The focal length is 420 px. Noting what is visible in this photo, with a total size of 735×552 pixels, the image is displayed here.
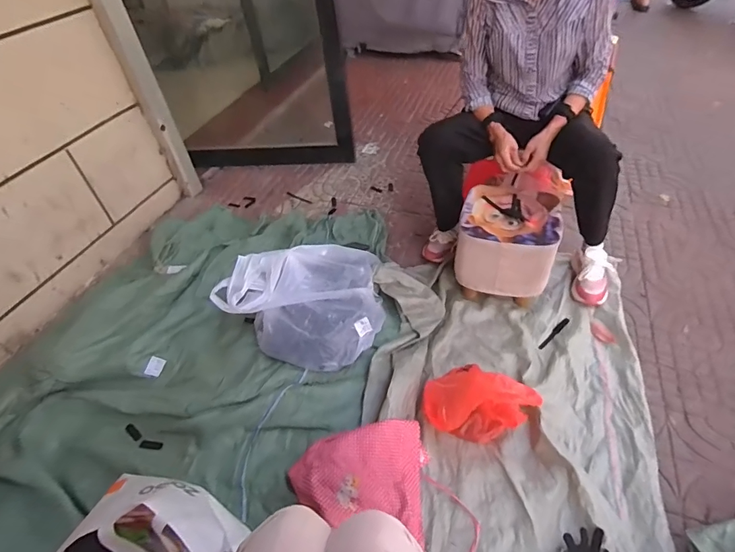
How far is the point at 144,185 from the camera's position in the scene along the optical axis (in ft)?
4.738

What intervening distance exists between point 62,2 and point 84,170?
0.455 metres

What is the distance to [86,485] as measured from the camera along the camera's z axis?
2.919ft

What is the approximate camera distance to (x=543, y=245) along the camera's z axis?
1015 mm

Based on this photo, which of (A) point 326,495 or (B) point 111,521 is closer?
(B) point 111,521

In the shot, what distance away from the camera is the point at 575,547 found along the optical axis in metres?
0.773

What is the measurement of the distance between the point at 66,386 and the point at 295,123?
1.397m

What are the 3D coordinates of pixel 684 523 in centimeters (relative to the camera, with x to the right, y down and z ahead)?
(59.6, 46.4, 79.8)

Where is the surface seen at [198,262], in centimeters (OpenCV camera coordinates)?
(-50.3, -4.0, 126.3)

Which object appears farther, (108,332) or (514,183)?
(514,183)

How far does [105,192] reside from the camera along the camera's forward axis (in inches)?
52.22

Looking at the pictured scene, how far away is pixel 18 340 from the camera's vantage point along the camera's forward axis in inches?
43.05

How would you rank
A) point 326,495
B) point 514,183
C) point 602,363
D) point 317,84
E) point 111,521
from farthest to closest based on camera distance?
point 317,84, point 514,183, point 602,363, point 326,495, point 111,521

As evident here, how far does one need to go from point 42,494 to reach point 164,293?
1.733 ft

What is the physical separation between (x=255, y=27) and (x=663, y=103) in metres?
1.990

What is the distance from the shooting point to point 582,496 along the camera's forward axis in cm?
82.0

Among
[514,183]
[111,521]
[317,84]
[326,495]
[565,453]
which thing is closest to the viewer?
[111,521]

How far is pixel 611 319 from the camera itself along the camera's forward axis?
3.713 feet

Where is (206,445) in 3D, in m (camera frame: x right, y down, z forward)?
(-0.359, 0.378, 0.949)

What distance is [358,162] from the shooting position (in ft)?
5.785

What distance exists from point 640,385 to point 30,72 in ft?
5.633

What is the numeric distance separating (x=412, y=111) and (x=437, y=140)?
0.964 meters

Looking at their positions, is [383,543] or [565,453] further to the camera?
[565,453]
